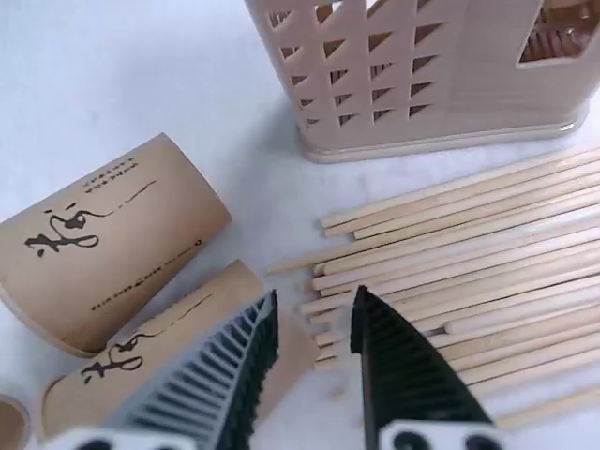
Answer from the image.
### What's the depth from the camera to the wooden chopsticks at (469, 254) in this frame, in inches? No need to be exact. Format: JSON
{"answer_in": 8}

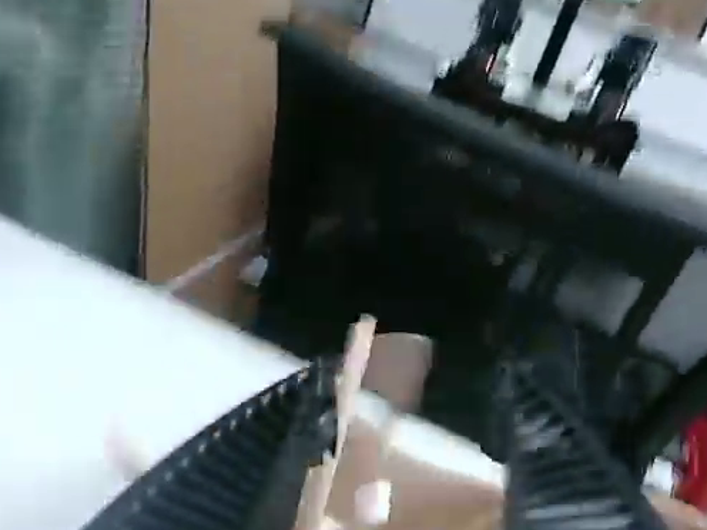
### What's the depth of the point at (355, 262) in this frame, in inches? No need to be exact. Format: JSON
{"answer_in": 23}

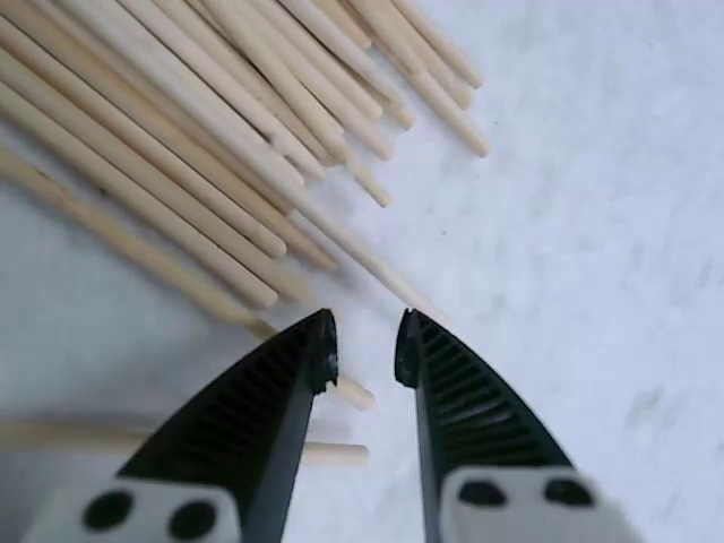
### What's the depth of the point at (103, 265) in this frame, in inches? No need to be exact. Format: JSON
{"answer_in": 5}

